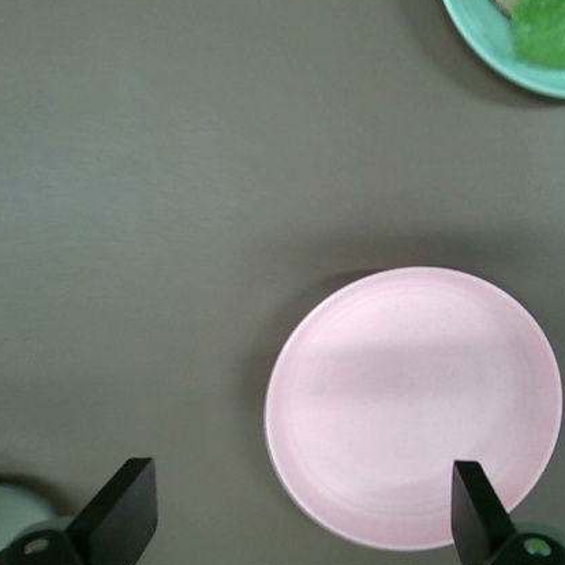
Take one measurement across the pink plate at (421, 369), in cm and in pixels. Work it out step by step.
Physical size ≈ 19.9 cm
Edges: (280, 480), (543, 334)
Size in the image = √((543 − 280)² + (480 − 334)²) = 301 px
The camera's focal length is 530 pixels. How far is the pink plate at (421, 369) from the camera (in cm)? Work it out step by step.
Distance from the camera = focal length × physical size / size in the image = 530 × 19.9 / 301 = 35.0 cm
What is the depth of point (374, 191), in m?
0.35
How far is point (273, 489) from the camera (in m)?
0.38
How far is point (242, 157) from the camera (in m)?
0.34
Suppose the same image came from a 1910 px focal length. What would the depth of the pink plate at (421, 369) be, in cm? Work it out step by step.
Distance from the camera = focal length × physical size / size in the image = 1910 × 19.9 / 301 = 126.3 cm
